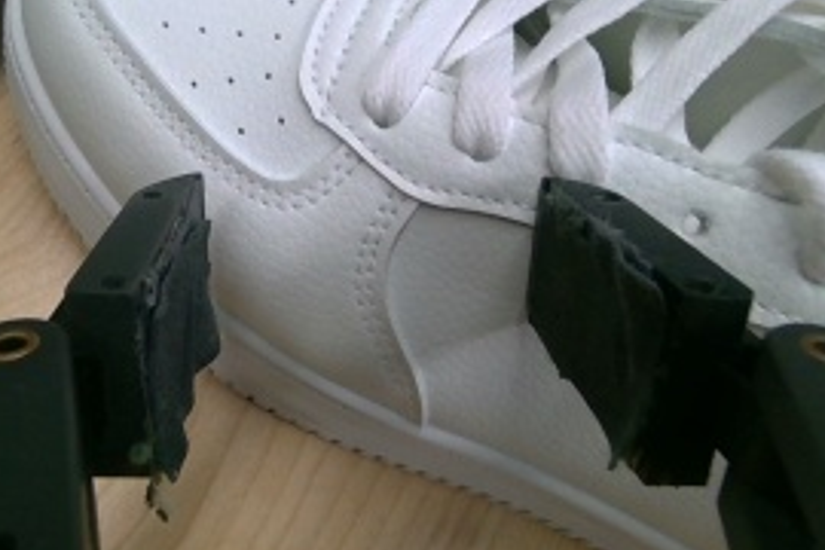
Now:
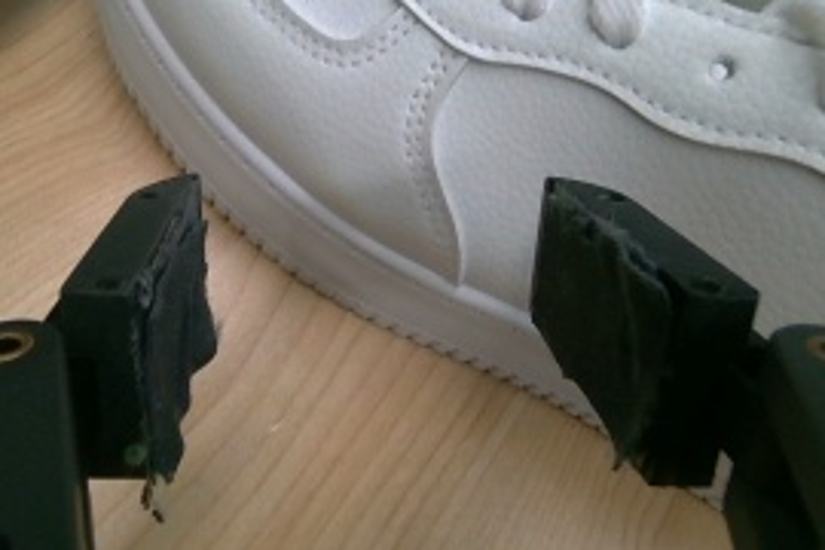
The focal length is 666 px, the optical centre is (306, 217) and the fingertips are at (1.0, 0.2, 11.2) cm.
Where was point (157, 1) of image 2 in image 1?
[78, 131]
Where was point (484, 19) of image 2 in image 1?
[434, 160]
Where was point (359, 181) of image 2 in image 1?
[309, 328]
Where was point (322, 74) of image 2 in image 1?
[261, 218]
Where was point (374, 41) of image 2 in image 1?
[316, 181]
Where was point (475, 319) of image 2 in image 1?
[442, 455]
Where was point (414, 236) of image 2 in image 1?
[371, 381]
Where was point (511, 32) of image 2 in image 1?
[465, 174]
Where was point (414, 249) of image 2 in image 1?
[372, 391]
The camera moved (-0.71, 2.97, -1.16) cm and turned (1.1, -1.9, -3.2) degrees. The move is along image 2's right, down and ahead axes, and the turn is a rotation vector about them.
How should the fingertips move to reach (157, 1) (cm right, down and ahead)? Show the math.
In image 1: (78, 131)
Lens distortion: small
Corrected for the turn = (78, 131) rotated by (-1.1, 1.9, 3.2) degrees = (108, 133)
Parallax in y = 133 − 1 = 132 px
Pixels from centre = 133 − 217 = -84 px
Depth = (focal length × move down − pixels from centre × move ahead) / parallax = (666 × 2.97 − (-84) × (-1.16)) / 132 = (1978.02 − 97.44) / 132 = 1880.58 / 132 = 14.2 cm
Right of the camera = (x − centre x) × depth / focal length = (157 − 306) × 14.2 / 666 = -3.2 cm
Down from the camera = (y − centre y) × depth / focal length = (1 − 217) × 14.2 / 666 = -4.6 cm
From the fingertips = (right, down, depth) − fingertips = (-3.2, -4.6, 14.2) − (1.0, 0.2, 11.2) = (-4.2, -4.8, 3.0) cm
Between the fingers? no
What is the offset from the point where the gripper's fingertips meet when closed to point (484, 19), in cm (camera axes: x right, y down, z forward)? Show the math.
In image 1: (434, 160)
Lens distortion: small
Corrected for the turn = (434, 160) rotated by (-1.1, 1.9, 3.2) degrees = (460, 180)
Parallax in y = 180 − 19 = 161 px
Pixels from centre = 180 − 217 = -37 px
Depth = (focal length × move down − pixels from centre × move ahead) / parallax = (666 × 2.97 − (-37) × (-1.16)) / 161 = (1978.02 − 42.92) / 161 = 1935.1 / 161 = 12.0 cm
Right of the camera = (x − centre x) × depth / focal length = (484 − 306) × 12.0 / 666 = 3.2 cm
Down from the camera = (y − centre y) × depth / focal length = (19 − 217) × 12.0 / 666 = -3.6 cm
From the fingertips = (right, down, depth) − fingertips = (3.2, -3.6, 12.0) − (1.0, 0.2, 11.2) = (2.2, -3.8, 0.8) cm
Between the fingers? no
